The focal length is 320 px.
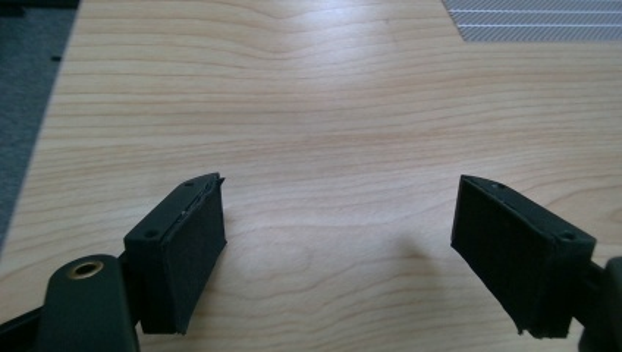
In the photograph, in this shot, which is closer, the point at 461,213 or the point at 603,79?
the point at 461,213

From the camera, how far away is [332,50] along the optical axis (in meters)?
0.153

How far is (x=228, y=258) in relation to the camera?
4.06 inches

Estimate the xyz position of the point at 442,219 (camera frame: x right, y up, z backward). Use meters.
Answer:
(0.049, -0.016, -0.119)

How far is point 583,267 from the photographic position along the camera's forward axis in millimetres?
63

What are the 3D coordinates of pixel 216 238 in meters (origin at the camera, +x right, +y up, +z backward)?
(-0.025, -0.017, -0.085)

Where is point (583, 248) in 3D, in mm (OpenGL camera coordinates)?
(53, -14, -61)

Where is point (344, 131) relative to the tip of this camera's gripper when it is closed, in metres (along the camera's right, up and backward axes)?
(0.004, 0.026, -0.018)

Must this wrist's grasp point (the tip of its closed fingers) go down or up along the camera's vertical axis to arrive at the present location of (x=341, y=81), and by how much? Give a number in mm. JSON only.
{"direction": "up", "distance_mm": 51}

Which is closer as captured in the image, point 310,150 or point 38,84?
point 310,150

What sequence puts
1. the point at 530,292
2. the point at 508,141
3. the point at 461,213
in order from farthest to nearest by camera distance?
1. the point at 508,141
2. the point at 461,213
3. the point at 530,292

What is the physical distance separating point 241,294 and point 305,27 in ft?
0.419

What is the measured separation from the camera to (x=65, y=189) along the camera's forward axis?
10.7 centimetres

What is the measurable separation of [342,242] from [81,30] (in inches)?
5.80

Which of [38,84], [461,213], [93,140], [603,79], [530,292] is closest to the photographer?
[530,292]

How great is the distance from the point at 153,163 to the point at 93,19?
0.085 metres

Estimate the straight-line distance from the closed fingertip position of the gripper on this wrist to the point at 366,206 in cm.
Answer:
1.2

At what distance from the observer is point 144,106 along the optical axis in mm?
126

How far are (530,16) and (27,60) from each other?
1058 mm

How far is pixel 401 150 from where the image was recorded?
0.131 metres

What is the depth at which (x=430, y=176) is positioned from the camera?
0.416 feet

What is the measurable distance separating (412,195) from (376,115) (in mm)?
39

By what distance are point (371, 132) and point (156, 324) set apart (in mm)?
101

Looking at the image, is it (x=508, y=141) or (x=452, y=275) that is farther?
(x=508, y=141)

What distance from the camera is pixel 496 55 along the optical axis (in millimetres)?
166

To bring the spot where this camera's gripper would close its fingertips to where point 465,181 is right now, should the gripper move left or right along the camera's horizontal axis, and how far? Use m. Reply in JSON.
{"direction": "right", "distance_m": 0.034}

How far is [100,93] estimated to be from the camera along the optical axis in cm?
12.7
